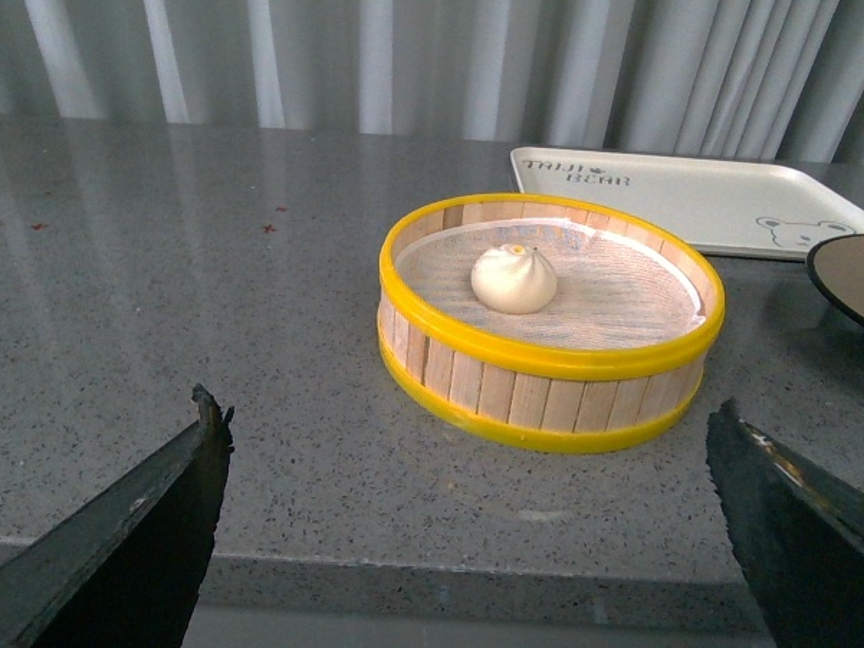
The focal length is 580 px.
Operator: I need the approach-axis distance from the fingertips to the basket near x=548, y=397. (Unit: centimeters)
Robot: 15.7 cm.
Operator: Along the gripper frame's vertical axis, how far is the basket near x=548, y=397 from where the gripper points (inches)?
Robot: In the gripper's own frame, the vertical correction needed to align with the basket near x=548, y=397 is 4.6 in down.
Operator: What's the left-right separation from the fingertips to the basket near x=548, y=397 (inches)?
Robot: 2.4 in right to line up with the basket near x=548, y=397.
